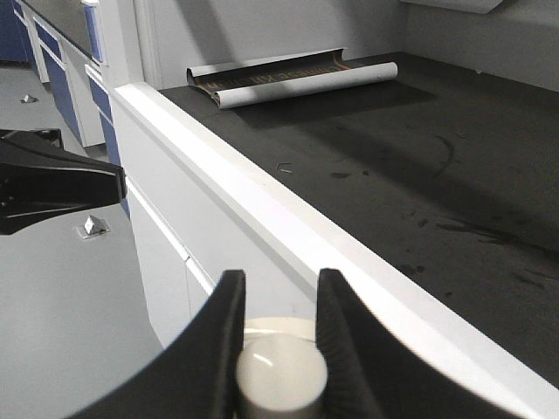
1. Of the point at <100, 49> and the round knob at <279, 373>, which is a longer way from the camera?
the point at <100, 49>
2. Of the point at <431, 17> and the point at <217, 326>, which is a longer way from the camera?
the point at <431, 17>
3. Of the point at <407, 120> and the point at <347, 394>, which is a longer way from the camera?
the point at <407, 120>
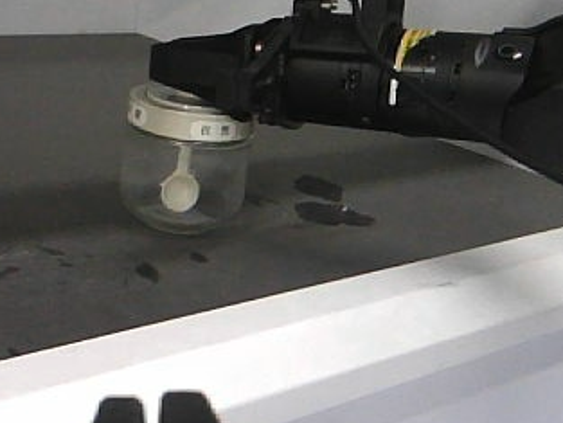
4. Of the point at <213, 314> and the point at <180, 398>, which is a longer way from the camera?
the point at <213, 314>
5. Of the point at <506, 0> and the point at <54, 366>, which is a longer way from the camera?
the point at <506, 0>
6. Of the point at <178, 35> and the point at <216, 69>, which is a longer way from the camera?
the point at <178, 35>
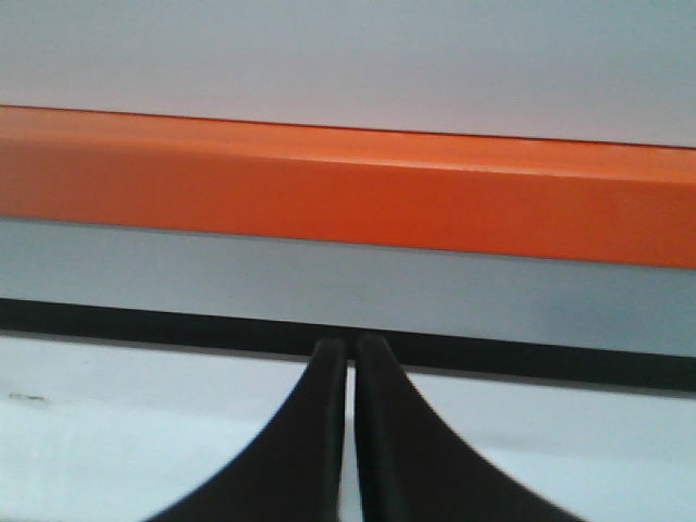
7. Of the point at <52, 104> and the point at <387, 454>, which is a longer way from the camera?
the point at <52, 104>
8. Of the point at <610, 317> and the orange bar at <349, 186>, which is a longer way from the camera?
the point at <610, 317>
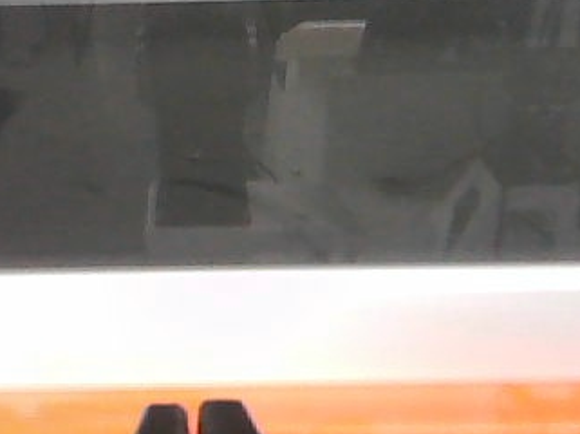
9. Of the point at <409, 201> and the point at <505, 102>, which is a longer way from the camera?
the point at <505, 102>
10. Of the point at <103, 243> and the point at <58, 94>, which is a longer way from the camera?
the point at <58, 94>
